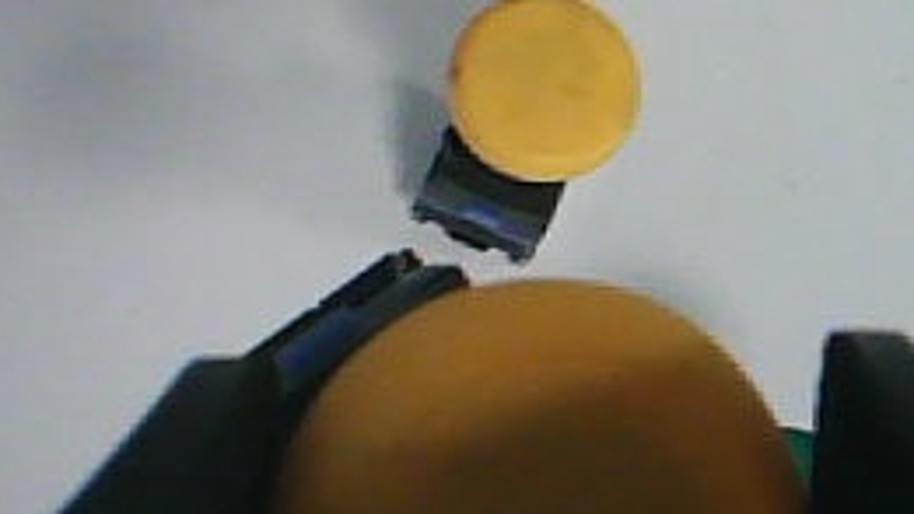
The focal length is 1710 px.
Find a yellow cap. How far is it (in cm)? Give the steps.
Position in the image: (544, 82)
Edges: (449, 87), (639, 87)
Apparent size = 639 − 449 = 190 px
Physical size ≈ 3.8 cm
Distance = focal length × physical size ÷ apparent size = 1710 × 3.8 ÷ 190 = 34.2 cm
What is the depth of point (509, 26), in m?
0.34
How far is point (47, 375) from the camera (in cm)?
38.4
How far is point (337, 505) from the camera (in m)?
0.10
